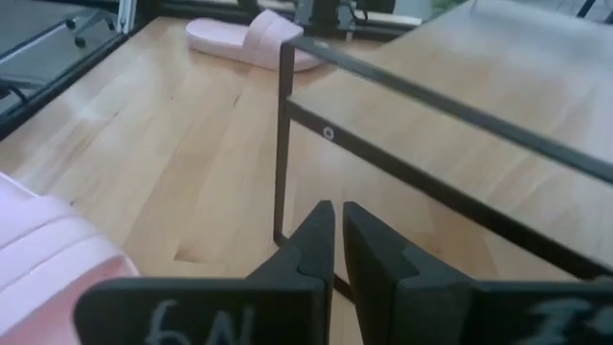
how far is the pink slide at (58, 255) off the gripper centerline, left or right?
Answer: Left 0.167 metres.
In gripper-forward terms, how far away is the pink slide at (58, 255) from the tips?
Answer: 0.069 metres.
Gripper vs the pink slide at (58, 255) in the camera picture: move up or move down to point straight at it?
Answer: Down.
